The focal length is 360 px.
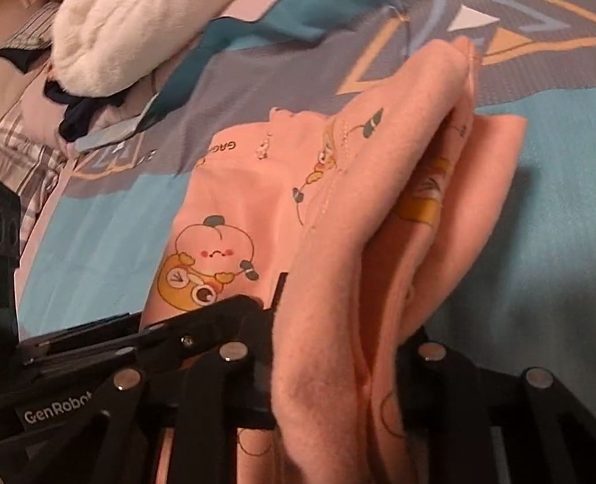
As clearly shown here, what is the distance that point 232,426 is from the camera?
0.229 ft

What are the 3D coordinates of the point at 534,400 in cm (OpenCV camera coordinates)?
(5.1, 3.8, 6.1)

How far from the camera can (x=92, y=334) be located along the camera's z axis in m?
0.16

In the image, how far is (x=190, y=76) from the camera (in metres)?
0.42

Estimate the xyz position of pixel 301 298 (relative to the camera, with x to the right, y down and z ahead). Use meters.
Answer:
(0.001, 0.012, 0.078)

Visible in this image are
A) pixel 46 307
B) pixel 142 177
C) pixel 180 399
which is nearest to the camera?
pixel 180 399

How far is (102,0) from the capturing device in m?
0.36

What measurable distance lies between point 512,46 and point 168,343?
0.889ft

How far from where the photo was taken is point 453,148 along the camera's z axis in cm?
8.4

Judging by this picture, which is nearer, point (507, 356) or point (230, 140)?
point (507, 356)

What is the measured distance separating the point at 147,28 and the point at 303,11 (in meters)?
0.22

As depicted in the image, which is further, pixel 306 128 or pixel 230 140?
pixel 230 140

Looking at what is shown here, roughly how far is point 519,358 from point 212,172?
0.602ft

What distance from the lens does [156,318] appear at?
15.9 cm

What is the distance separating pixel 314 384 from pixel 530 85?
0.21 metres

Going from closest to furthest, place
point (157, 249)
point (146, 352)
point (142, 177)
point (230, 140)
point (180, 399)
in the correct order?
point (180, 399) < point (146, 352) < point (230, 140) < point (157, 249) < point (142, 177)

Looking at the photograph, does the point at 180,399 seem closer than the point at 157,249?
Yes

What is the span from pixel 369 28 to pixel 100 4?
39.1 centimetres

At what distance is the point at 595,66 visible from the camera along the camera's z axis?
0.466 feet

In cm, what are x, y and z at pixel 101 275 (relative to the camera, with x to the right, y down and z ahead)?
(-21.6, 4.2, 34.8)

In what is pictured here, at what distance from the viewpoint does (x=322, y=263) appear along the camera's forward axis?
7.9 cm

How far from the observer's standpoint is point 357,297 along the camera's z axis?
82mm

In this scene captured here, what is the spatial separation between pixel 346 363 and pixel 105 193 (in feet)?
1.70
